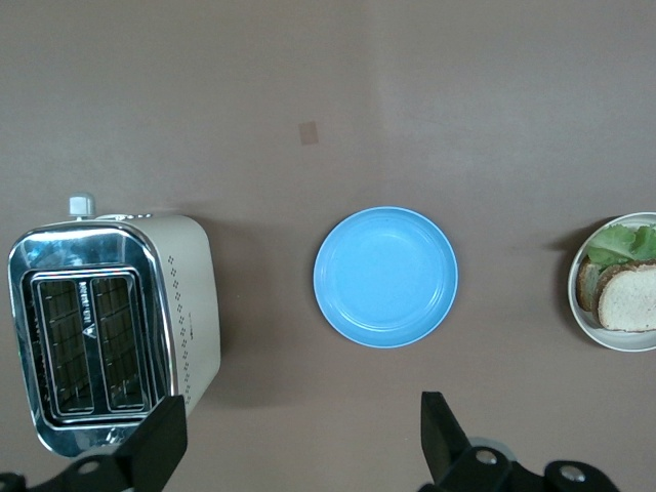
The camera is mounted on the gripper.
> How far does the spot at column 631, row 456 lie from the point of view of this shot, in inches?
24 in
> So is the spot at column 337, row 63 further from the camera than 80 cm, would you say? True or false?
false
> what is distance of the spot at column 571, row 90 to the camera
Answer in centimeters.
54 cm
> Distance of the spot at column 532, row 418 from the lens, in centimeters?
60 cm
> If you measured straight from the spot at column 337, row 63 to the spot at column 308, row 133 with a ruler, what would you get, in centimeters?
10 cm
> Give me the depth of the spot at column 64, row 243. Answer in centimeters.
38 cm
